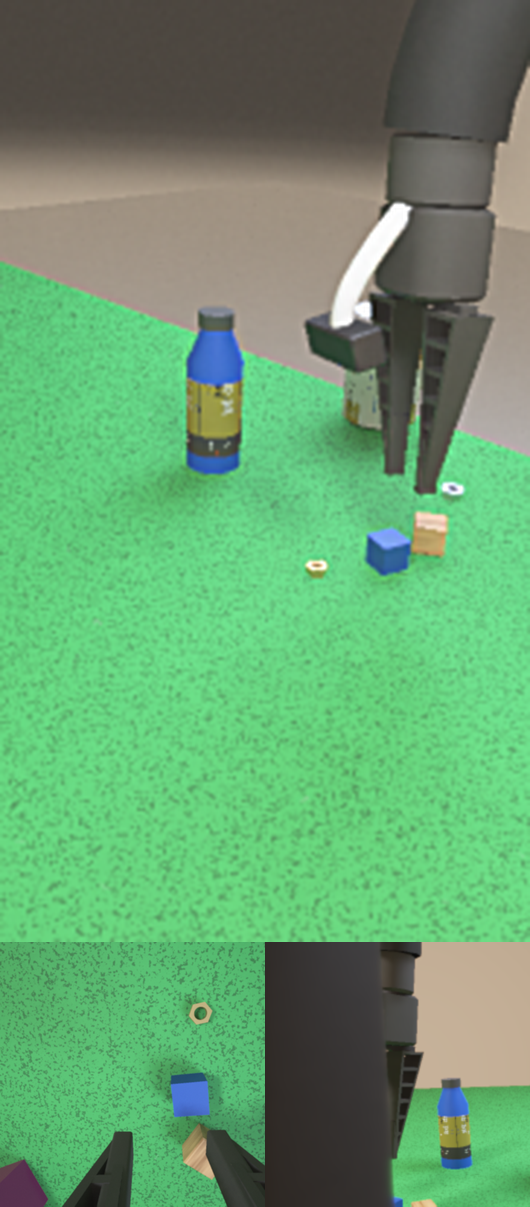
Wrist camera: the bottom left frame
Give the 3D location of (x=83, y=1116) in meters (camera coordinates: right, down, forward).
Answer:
(-0.039, 0.034, 0.186)

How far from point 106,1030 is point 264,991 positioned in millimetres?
107

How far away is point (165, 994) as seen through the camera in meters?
0.15

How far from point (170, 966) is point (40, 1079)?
127mm

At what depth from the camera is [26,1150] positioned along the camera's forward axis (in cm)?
20.4

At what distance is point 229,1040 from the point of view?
154 millimetres

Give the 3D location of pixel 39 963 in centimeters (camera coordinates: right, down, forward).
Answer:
(-6.4, -7.7, 16.2)

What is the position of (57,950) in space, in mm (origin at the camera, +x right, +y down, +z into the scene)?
(-51, -84, 158)

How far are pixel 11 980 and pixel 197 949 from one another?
0.430ft

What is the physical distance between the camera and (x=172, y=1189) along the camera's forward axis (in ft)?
0.62

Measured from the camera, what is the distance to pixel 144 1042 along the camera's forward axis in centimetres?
16.4

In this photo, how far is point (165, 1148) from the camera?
0.18 metres

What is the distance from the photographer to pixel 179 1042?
0.16 m

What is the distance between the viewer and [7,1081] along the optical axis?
190 mm

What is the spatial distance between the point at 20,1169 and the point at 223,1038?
0.19m

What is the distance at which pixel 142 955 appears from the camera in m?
0.15
